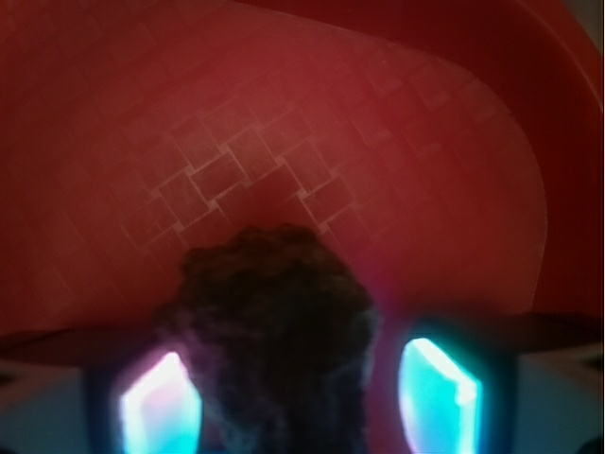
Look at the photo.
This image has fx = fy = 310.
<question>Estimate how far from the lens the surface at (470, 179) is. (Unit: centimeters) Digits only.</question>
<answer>7.1</answer>
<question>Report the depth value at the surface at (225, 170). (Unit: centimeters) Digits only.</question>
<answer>6.8</answer>
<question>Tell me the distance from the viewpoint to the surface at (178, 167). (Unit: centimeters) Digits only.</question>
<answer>6.7</answer>
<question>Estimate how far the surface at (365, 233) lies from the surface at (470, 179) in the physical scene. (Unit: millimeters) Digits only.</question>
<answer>28</answer>
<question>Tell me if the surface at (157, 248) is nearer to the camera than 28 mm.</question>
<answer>No.</answer>
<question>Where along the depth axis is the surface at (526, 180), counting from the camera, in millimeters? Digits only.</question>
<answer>71</answer>
